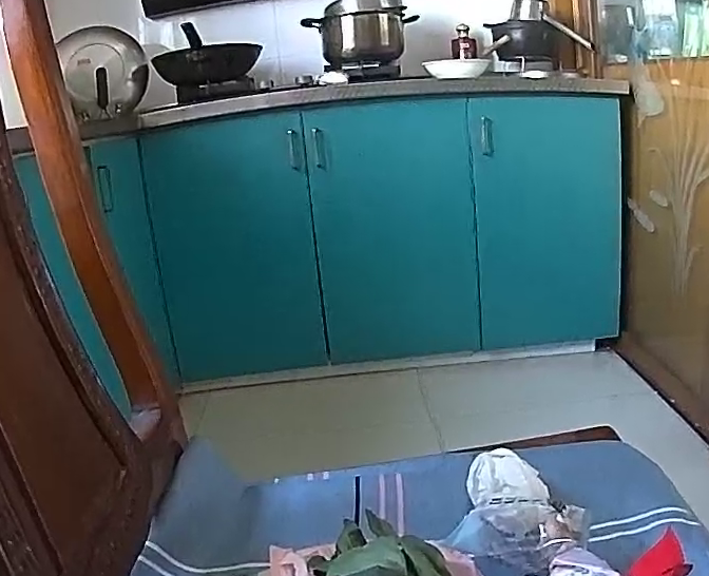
Q1. what is distance between the spot at 562,195 and the spot at 473,284
In meters, please. A rough figure will do.
A1. Around 0.3 m.

Q2. what is distance between the spot at 684,102 and the spot at 306,382
In meters, please. A rough figure will do.
A2. Around 1.2 m.

Q3. what is distance between the spot at 510,99 and the spot at 558,401
In meters, please. A rough figure will do.
A3. Around 0.8 m.

Q4. How far is the spot at 684,102 from me, looking through this camera in meters? A rough figure will do.
A4. Around 1.3 m.

Q5. Find the distance between the spot at 473,284 and the camera. In meters, please. A rough figure will do.
A5. Around 1.7 m.

Q6. Could you estimate how far the spot at 510,99 is from the camera in meters? A rough figure will do.
A6. Around 1.6 m.

Q7. depth of the spot at 181,322
In meters, please. A rough figure will do.
A7. Around 1.7 m.

Q8. I want to know how far the spot at 558,401 is from the camera. In meters, please. A rough figure will do.
A8. Around 1.5 m.

